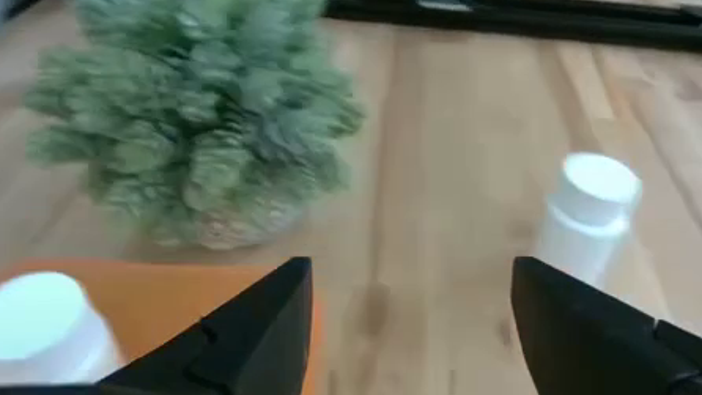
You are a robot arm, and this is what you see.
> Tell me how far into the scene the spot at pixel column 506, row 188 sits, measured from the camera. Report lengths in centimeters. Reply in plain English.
34.4cm or so.
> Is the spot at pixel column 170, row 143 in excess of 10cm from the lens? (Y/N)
Y.
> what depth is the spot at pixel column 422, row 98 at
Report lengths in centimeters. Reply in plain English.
42.8cm or so.
